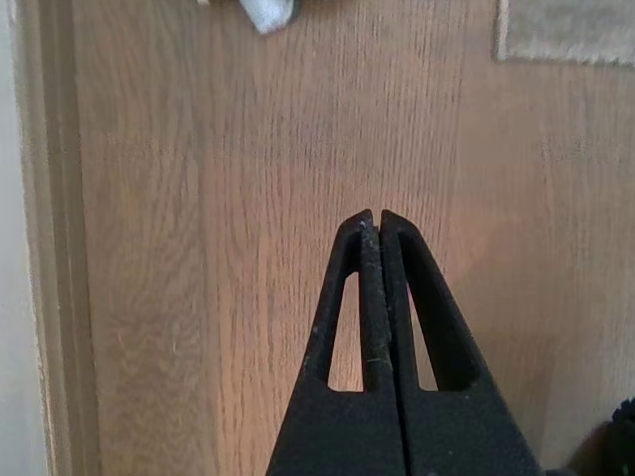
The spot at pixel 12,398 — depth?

It's about 46.0 cm away.

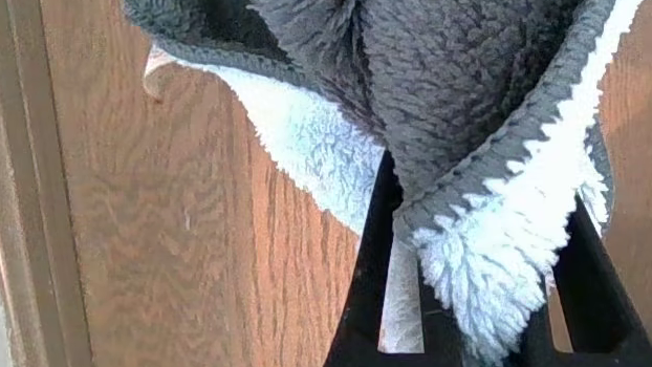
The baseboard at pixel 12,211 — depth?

It's about 47.0 cm away.

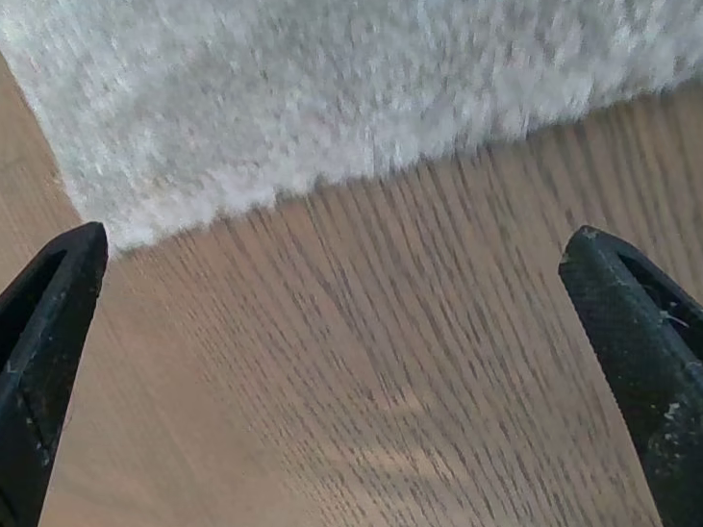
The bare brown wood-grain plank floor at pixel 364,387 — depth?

It's about 22.0 cm away.

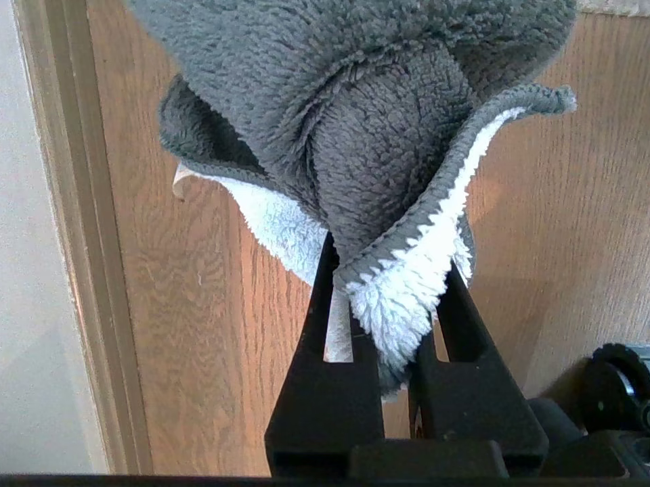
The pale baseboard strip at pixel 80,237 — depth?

It's about 43.9 cm away.

